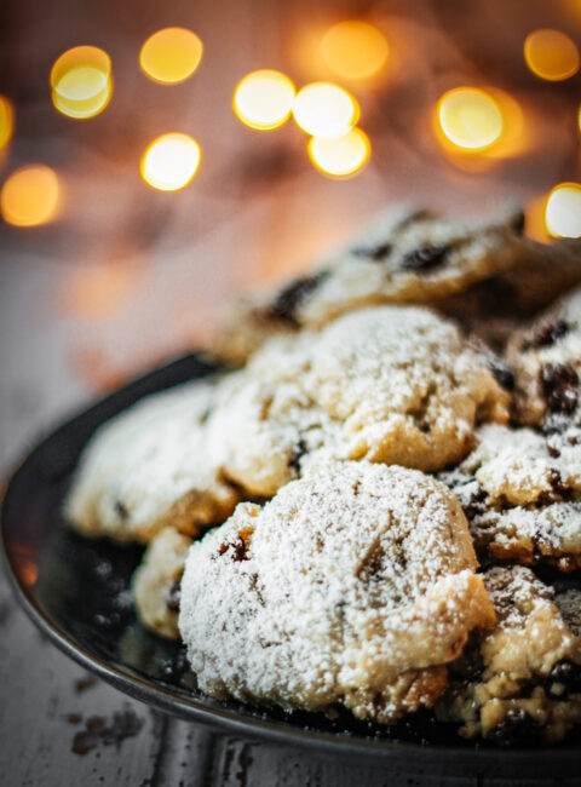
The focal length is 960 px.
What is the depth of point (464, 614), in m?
0.151
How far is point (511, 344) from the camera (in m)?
0.190
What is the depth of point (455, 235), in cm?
19.6
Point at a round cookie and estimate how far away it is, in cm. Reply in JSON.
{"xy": [380, 274], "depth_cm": 19.8}
